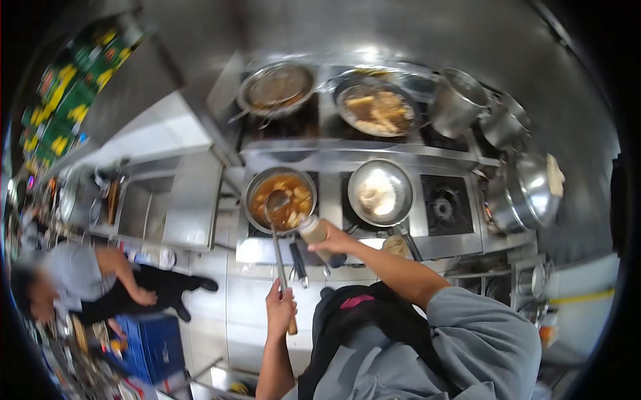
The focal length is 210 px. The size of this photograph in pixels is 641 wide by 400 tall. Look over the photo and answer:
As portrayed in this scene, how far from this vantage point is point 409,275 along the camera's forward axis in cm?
41.4

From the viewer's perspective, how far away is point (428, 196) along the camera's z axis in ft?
2.79

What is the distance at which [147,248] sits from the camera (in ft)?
4.64

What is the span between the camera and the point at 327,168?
1.00 meters

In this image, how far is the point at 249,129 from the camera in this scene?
866mm

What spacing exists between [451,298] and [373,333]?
15.3 centimetres

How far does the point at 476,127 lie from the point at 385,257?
101.7 centimetres

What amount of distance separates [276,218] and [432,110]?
0.88 metres

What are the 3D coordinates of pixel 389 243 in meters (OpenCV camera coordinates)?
(0.308, 0.153, 0.782)

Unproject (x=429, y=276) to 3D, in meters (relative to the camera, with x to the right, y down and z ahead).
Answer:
(0.256, 0.157, 0.382)

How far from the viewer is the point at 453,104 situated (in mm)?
671

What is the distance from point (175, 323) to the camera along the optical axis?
3.869ft

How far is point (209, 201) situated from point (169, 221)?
0.25 metres

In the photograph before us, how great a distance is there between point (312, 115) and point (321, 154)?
0.20 meters

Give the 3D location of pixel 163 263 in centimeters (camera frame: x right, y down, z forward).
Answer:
(-122.9, 47.3, 130.6)

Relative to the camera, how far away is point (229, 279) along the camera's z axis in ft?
4.68

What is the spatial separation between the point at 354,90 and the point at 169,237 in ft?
3.60

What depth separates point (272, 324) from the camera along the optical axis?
17.39 inches
